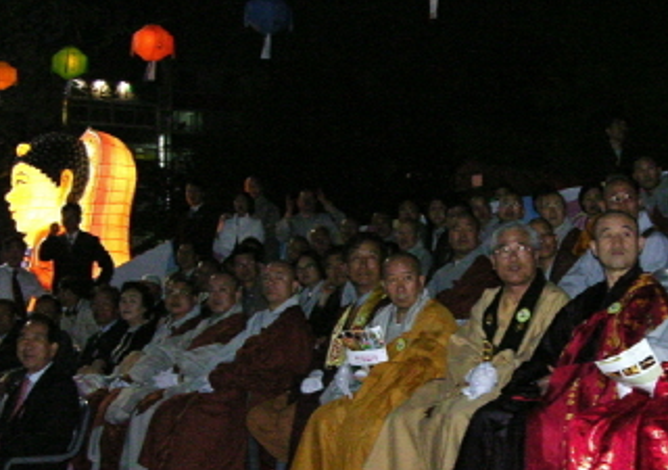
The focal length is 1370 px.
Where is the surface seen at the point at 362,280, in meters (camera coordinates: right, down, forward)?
(0.16, 0.26, 7.63)

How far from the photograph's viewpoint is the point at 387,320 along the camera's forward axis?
7037 mm

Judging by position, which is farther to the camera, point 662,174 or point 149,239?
point 149,239

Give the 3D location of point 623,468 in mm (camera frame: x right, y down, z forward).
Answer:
(981, 793, 4602)

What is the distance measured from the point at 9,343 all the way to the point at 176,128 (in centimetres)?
4971

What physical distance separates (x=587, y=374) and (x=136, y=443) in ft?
12.1

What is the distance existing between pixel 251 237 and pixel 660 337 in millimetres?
6758

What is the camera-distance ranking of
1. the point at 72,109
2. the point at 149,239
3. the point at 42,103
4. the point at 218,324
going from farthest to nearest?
the point at 72,109, the point at 149,239, the point at 42,103, the point at 218,324

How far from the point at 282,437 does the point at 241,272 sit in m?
2.92

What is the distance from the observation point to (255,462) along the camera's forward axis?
7.55 meters

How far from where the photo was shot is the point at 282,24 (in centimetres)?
1368

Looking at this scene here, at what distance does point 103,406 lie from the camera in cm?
876

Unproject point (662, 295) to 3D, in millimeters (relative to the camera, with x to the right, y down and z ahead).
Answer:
(1343, 246, 5565)

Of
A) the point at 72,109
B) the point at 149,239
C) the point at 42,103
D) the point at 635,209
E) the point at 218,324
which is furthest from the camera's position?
the point at 72,109

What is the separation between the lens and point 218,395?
25.0ft

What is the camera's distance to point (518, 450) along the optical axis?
5329mm

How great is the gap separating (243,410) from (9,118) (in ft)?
50.8

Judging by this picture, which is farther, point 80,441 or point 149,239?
point 149,239

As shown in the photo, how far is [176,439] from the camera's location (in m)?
7.56

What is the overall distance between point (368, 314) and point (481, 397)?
1.46 metres

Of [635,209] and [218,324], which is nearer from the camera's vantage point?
[635,209]

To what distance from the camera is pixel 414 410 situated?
242 inches

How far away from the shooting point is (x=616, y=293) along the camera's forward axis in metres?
5.68
